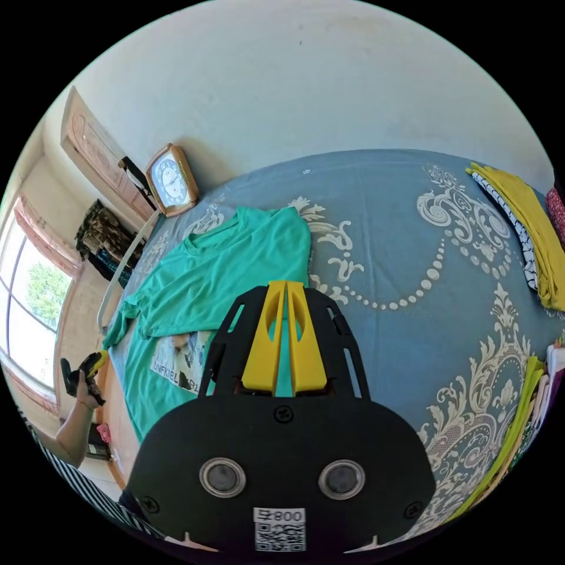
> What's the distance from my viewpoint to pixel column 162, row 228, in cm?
72.8 cm
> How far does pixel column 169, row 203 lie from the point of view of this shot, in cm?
70.2 cm
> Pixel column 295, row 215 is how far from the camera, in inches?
11.4 in
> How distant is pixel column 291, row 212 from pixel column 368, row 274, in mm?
181 mm
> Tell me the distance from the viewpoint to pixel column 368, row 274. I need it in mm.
210 mm
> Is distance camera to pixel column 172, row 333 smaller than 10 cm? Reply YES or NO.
NO
